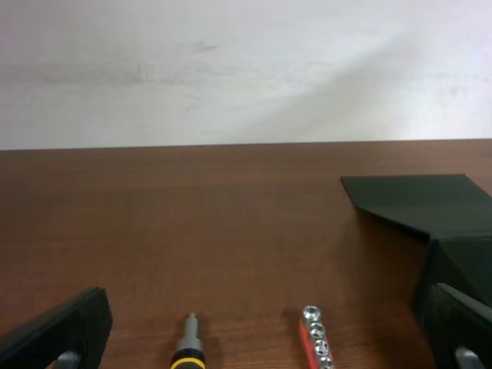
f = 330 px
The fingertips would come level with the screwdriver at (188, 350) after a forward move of 9.4cm.
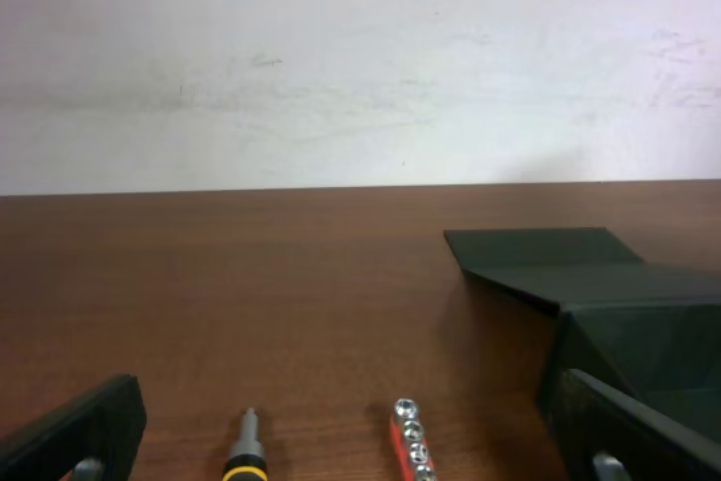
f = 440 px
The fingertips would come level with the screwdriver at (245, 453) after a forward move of 9.6cm.
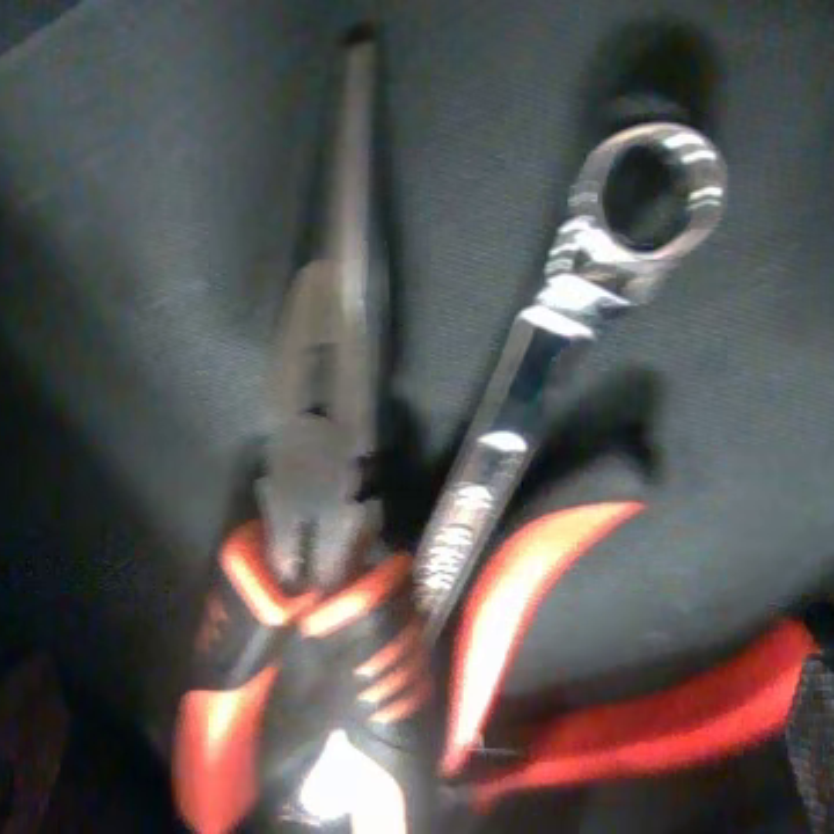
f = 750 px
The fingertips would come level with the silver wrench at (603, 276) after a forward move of 3.2cm.
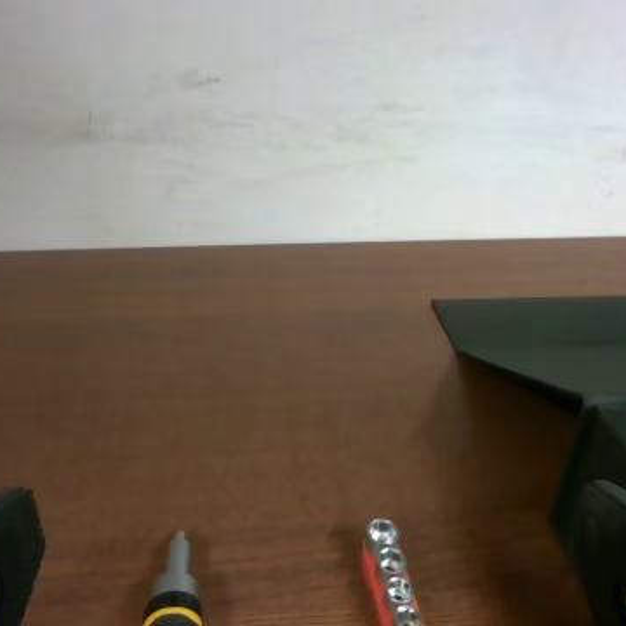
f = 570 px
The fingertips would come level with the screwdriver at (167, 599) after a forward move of 9.1cm.
